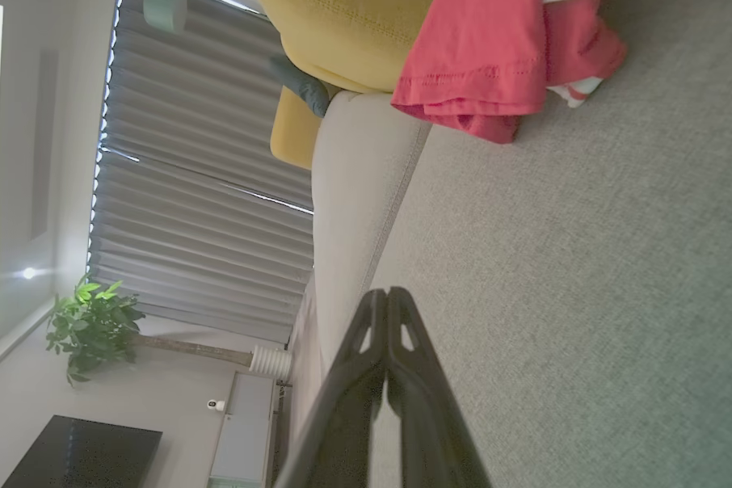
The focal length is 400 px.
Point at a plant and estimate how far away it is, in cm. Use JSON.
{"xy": [94, 329], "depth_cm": 309.2}
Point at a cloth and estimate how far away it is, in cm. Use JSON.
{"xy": [502, 46], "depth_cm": 18.0}
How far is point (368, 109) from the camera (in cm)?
101.9
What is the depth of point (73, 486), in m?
2.198
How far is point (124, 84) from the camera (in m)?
3.206
